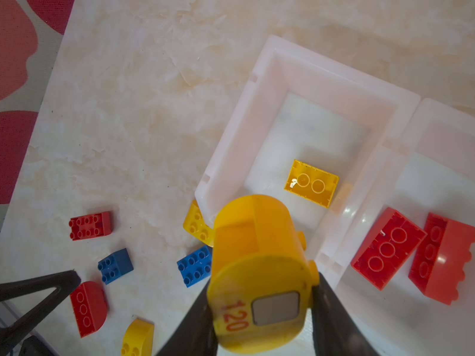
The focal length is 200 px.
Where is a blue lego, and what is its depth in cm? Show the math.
Pixel: (115, 266)
Edges: (109, 255), (120, 276)
Size in pixels = sqrt((120 - 109)**2 + (276 - 255)**2) = 24 px
Physical size ~ 3.1 cm
Distance from the camera = focal length * physical size / size in pixels = 200 * 3.1 / 24 = 25.8 cm
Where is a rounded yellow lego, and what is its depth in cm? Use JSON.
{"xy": [265, 277], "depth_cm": 6.7}
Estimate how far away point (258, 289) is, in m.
0.069
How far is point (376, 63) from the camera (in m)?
0.212
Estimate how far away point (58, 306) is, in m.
0.324
